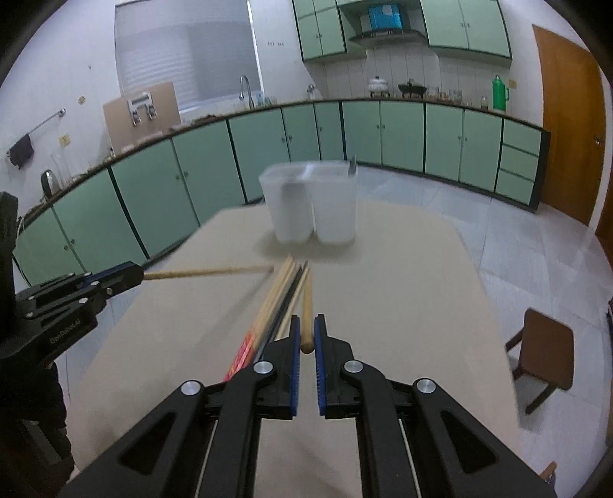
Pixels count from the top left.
Depth comparison of the point at (499, 269) and the point at (176, 108): the farther is the point at (176, 108).
From the look of it, the point at (411, 251) is 354 millimetres from the camera.
Along the camera's viewing axis, the point at (187, 284) is 363 millimetres out.
